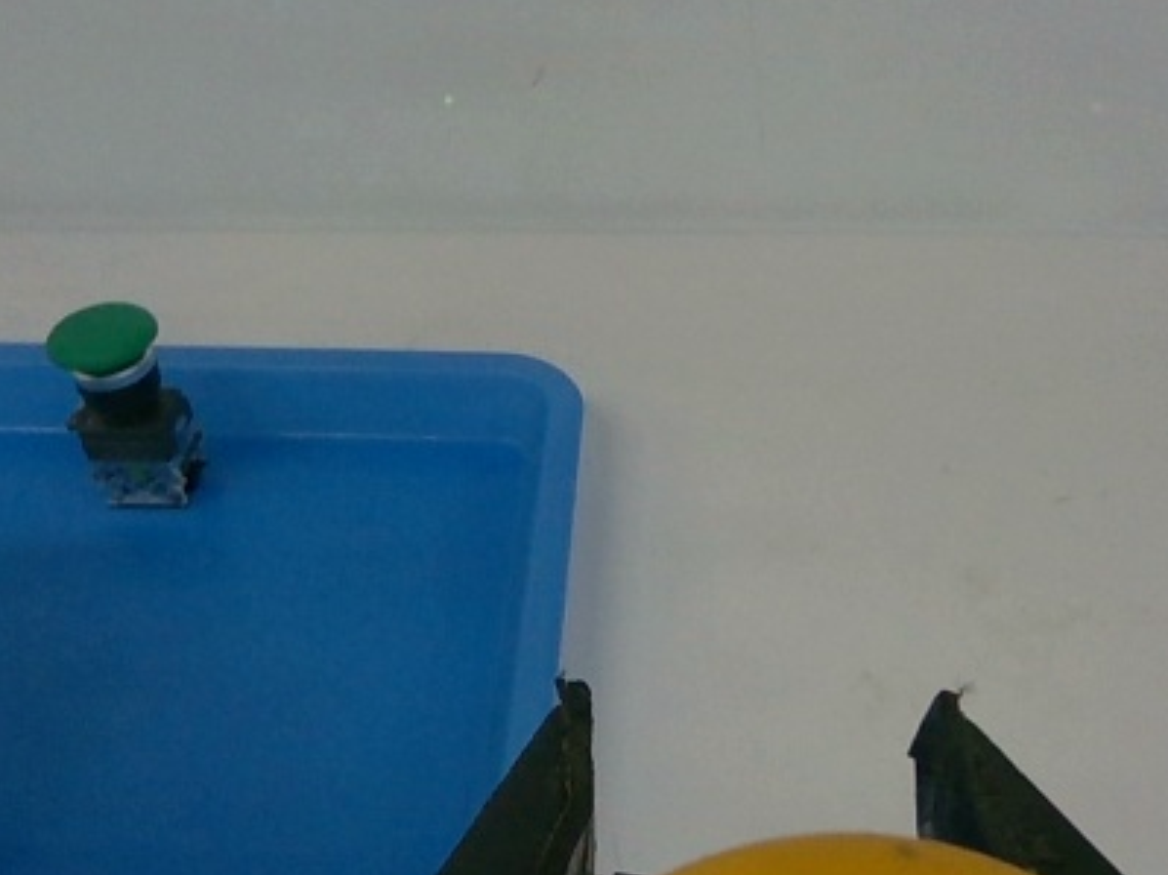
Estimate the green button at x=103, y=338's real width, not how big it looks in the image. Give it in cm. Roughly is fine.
4 cm.
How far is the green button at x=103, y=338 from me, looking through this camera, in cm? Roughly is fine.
41 cm.
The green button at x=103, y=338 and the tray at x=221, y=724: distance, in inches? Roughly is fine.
6 in.
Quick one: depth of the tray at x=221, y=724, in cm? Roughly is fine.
38 cm.
